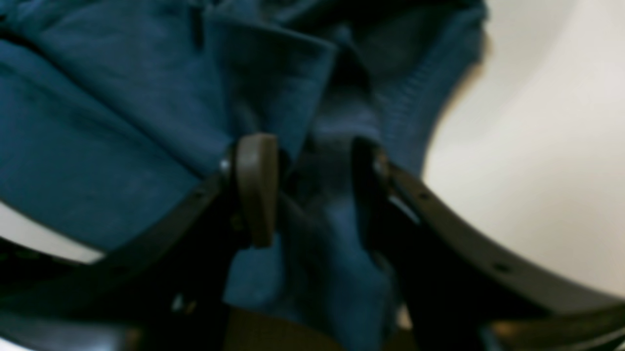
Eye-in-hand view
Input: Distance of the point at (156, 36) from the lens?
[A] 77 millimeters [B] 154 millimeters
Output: [B] 154 millimeters
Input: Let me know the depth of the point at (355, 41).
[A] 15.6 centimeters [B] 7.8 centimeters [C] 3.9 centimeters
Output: [A] 15.6 centimeters
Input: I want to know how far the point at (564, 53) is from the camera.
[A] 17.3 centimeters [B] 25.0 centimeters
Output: [A] 17.3 centimeters
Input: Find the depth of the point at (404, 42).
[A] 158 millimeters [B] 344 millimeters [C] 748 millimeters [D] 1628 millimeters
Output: [A] 158 millimeters
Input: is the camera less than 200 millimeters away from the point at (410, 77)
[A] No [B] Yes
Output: [B] Yes
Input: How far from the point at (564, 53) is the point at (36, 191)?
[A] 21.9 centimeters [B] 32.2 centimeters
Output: [B] 32.2 centimeters
